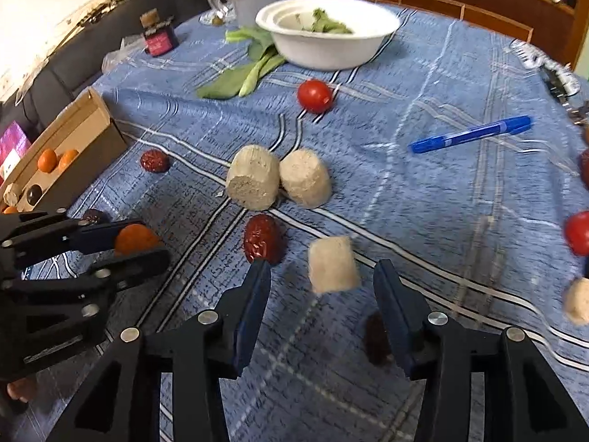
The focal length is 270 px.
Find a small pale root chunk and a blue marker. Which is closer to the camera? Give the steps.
Small pale root chunk: at (333, 264), depth: about 12.1 cm
Blue marker: at (471, 134), depth: about 18.9 cm
Compare the depths: 12.1 < 18.9
Answer: small pale root chunk
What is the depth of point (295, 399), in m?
0.10
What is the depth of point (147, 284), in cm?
14.6
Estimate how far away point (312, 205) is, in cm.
16.6
